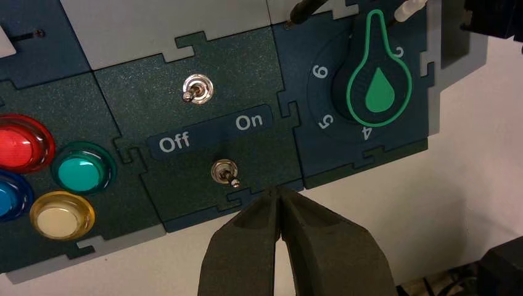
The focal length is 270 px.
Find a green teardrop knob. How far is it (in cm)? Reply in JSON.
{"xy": [377, 83], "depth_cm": 15.1}
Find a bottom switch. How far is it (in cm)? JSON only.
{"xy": [225, 173], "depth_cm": 17.0}
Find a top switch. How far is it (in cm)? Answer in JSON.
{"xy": [198, 89], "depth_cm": 15.2}
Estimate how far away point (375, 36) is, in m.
0.14
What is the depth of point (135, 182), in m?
0.16
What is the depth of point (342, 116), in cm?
17.4
